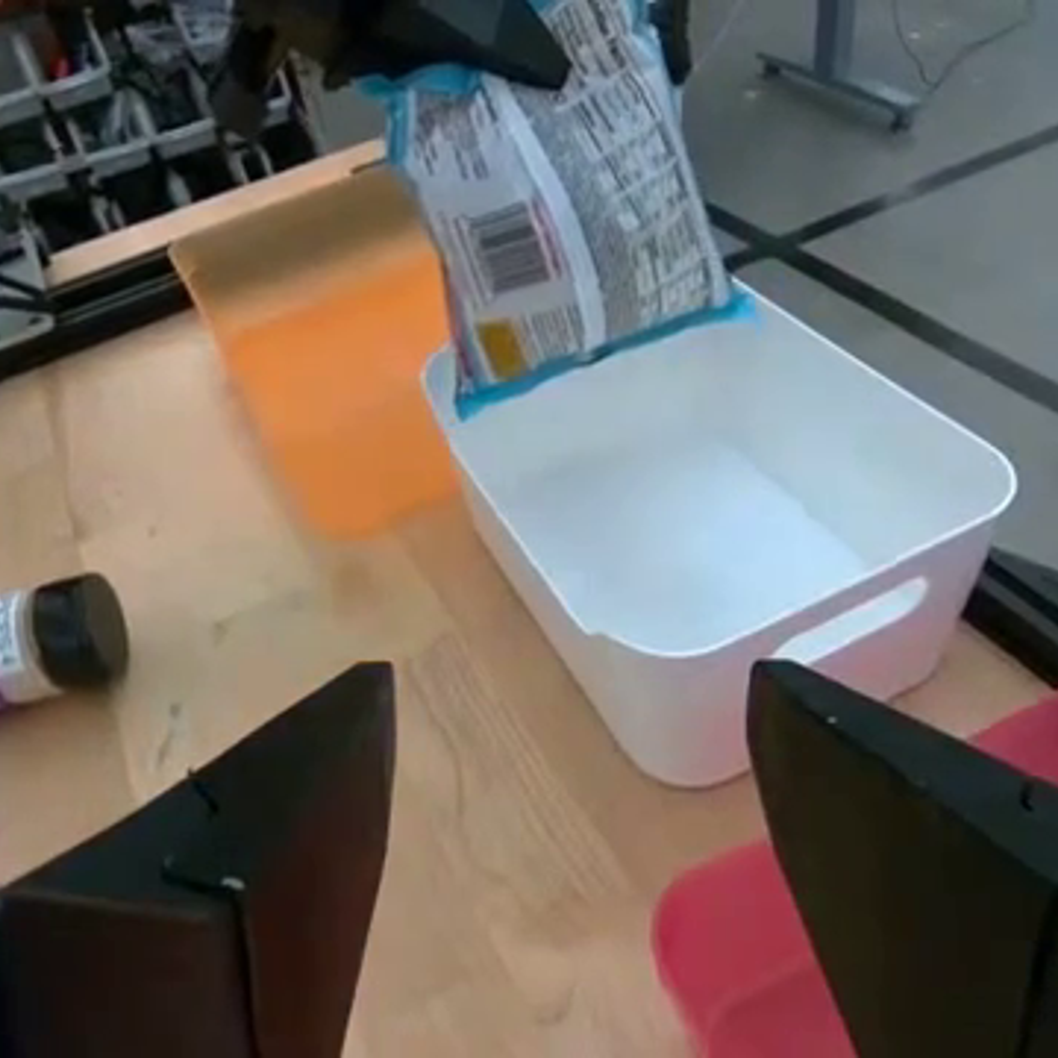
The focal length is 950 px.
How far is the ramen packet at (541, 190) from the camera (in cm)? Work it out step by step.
True size ≈ 9.4 cm
Endpoints: (427, 226), (686, 147)
Apparent size = √((686 - 427)² + (226 - 147)²) = 271 px
Depth = focal length · true size / apparent size = 950 · 9.4 / 271 = 33.0 cm
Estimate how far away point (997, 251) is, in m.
2.11
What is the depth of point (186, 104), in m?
2.10
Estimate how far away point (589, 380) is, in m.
0.43
